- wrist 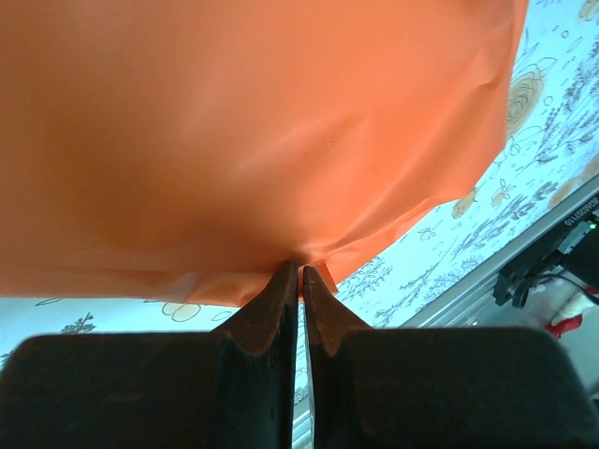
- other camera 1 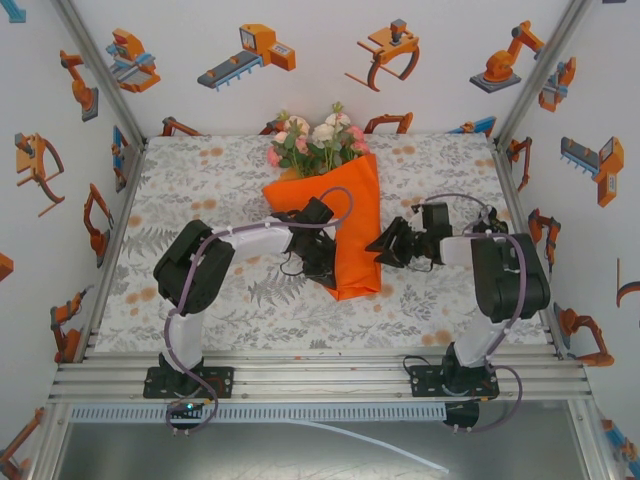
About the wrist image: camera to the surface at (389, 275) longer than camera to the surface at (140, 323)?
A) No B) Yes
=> B) Yes
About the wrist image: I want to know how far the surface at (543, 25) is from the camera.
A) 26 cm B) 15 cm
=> B) 15 cm
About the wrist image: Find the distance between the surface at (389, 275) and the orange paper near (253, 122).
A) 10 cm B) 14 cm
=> B) 14 cm
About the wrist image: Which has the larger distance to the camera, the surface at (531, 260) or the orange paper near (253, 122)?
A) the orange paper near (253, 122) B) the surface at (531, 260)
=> B) the surface at (531, 260)
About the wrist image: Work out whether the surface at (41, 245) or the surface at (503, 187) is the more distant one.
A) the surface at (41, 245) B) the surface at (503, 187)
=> B) the surface at (503, 187)
